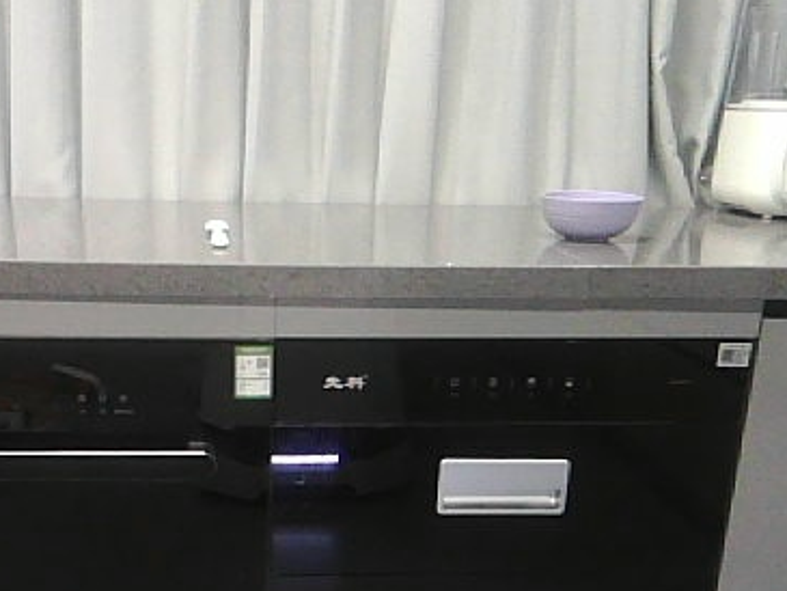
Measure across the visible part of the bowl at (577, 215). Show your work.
Actual size ≈ 11.5 cm
Opposite edges: (544, 215), (637, 215)
Size in the image = 637 - 544 = 93 px
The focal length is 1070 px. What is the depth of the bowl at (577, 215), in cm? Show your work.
Depth = focal length × actual size / size in the image = 1070 × 11.5 / 93 = 132.3 cm
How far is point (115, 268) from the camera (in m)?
1.210
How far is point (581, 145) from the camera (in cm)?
183.2
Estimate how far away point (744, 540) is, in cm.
137.5
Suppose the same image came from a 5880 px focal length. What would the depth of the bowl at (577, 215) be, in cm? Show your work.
Depth = focal length × actual size / size in the image = 5880 × 11.5 / 93 = 727.1 cm
